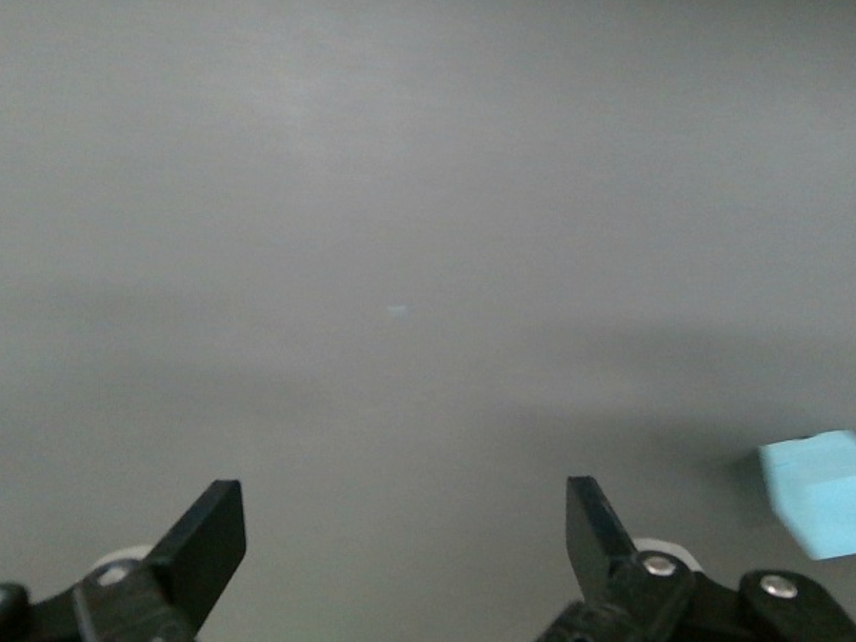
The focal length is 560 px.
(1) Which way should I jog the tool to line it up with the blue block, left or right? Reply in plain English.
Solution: Right, I think.
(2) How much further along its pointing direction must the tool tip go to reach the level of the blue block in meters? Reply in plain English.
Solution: Roughly 0.209 meters.
